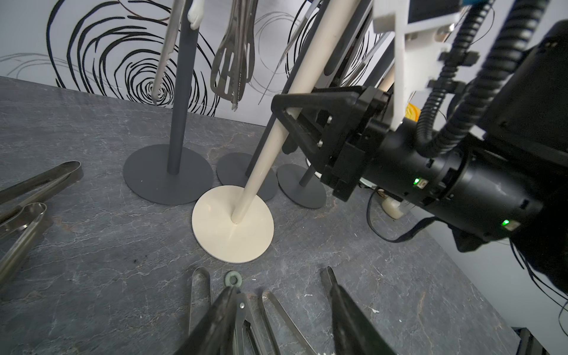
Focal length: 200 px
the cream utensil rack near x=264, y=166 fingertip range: 16.3 cm
